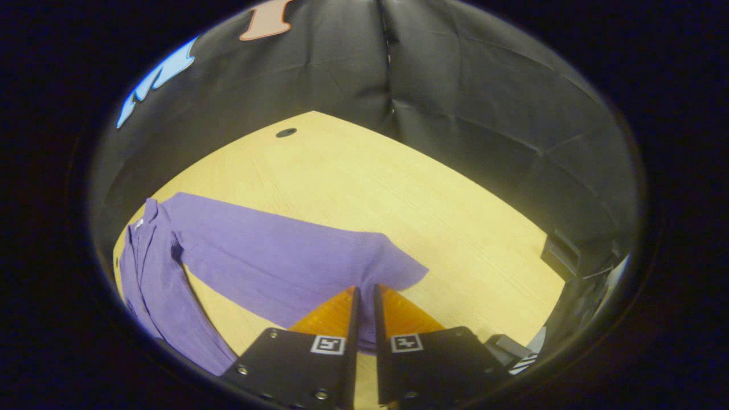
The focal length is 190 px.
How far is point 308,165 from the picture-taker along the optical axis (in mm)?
243

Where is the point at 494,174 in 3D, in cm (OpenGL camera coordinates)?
(35.5, 11.1, -40.6)

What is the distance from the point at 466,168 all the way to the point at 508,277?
43.4cm

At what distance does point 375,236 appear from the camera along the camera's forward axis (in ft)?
0.536

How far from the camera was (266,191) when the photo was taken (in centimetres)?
21.1

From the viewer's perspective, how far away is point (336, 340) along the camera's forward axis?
0.060 m

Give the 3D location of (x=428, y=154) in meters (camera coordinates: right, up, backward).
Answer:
(0.198, 0.200, -0.533)

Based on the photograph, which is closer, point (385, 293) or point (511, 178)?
point (385, 293)

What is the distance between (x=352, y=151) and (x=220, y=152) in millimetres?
359

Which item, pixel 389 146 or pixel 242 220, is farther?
pixel 389 146

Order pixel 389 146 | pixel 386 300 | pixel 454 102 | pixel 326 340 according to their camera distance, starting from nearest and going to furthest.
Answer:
pixel 326 340, pixel 386 300, pixel 389 146, pixel 454 102

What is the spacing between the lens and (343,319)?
85mm

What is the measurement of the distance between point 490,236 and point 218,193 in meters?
0.365

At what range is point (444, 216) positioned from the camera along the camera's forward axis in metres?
0.175

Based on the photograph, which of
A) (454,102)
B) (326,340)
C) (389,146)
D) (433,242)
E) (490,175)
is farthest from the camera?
(490,175)

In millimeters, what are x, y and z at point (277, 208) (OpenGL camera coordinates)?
(-101, 2, -191)

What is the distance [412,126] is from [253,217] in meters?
0.519

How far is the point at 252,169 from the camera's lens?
25.0 cm

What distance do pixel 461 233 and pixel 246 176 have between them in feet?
0.994

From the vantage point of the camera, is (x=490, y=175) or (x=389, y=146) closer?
(x=389, y=146)

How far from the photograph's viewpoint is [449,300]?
11.8 cm

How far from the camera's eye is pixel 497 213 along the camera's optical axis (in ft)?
0.561

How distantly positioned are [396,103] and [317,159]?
0.407m
